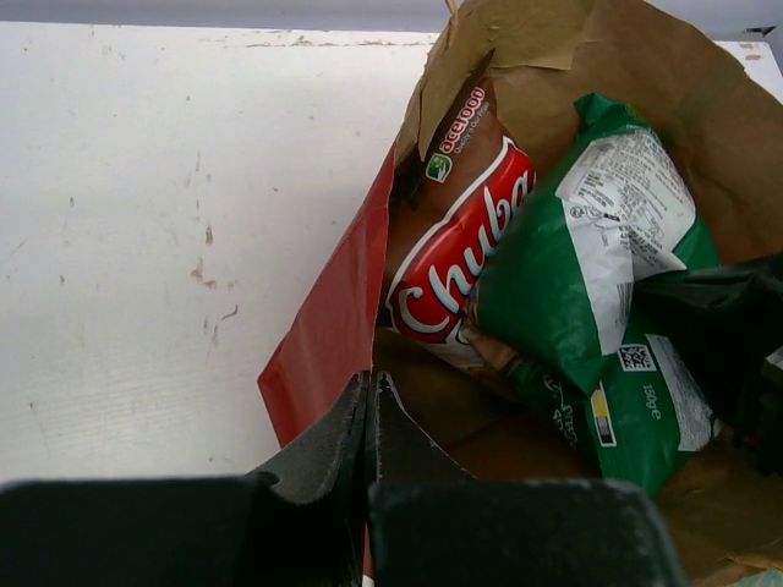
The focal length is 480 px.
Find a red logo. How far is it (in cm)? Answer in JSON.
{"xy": [433, 281], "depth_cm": 23.8}
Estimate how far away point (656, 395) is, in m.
0.209
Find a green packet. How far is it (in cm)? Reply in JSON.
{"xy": [609, 223], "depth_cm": 21.9}
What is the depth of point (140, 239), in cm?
36.7
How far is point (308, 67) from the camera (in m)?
0.447
